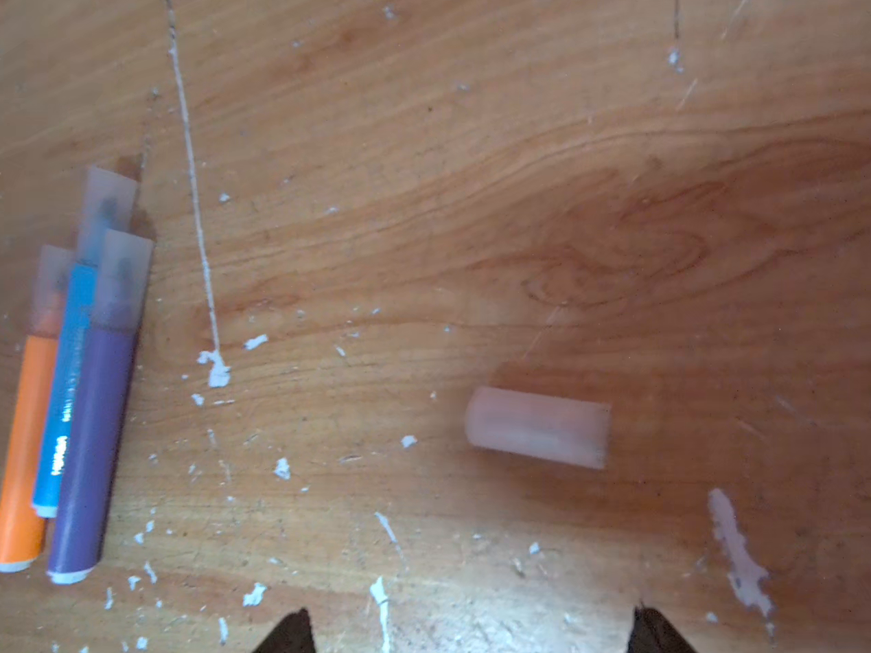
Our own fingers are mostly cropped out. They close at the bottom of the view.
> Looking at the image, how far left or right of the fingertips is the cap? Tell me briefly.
Something like 0.7 inches right.
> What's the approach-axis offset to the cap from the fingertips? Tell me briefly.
About 1.5 inches, forward only.
